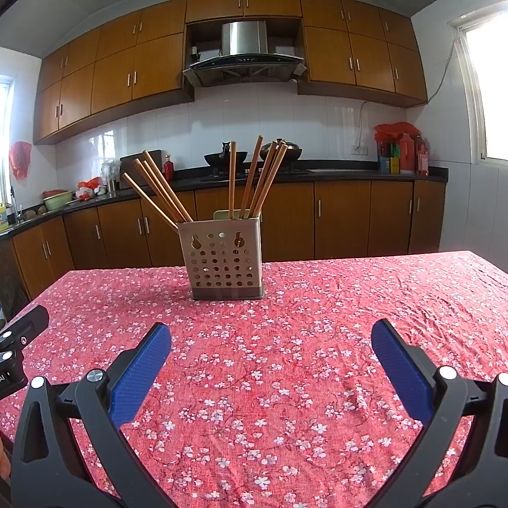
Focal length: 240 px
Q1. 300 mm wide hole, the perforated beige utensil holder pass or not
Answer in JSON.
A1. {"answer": true}

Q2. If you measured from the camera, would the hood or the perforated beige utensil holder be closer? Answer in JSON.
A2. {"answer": "perforated beige utensil holder"}

